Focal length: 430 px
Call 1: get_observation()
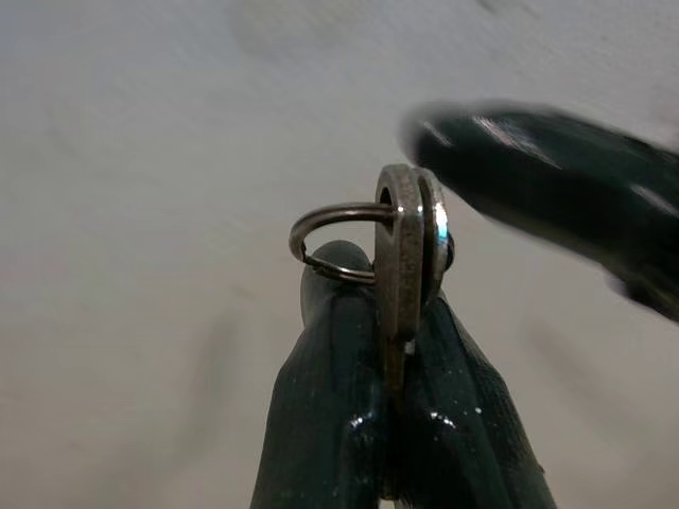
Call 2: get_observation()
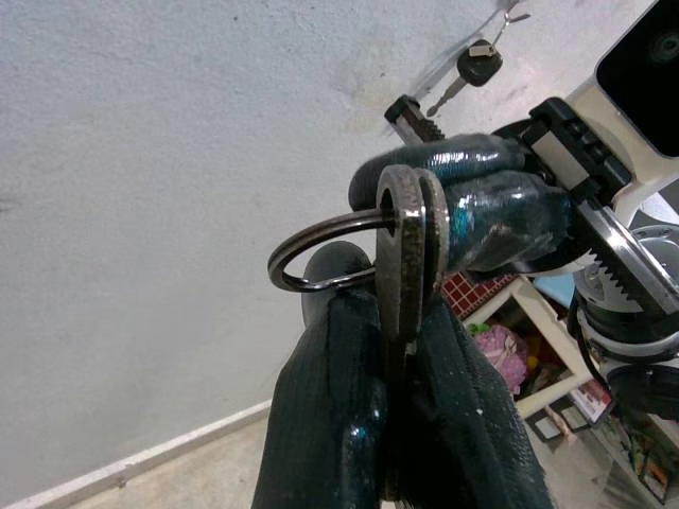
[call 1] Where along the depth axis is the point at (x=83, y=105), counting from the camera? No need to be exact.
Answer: I'd estimate 9 in.
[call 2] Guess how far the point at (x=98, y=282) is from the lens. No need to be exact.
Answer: 13 in.
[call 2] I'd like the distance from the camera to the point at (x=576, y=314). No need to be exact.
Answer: That's 11 in.
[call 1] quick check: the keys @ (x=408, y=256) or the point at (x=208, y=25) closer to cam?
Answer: The keys @ (x=408, y=256), it seems.
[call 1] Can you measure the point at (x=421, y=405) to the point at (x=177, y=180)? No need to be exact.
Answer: Best guess: 10 in.
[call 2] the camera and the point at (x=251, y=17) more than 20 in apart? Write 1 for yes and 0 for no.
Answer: 0
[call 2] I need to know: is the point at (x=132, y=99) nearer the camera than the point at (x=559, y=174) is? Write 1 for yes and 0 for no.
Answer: 0
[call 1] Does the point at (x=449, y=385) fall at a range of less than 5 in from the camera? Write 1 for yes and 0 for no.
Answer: 1
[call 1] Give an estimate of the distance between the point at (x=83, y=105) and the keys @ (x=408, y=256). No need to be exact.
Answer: About 10 in apart.
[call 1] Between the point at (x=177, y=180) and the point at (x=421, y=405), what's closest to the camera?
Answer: Pretty sure it's the point at (x=421, y=405).
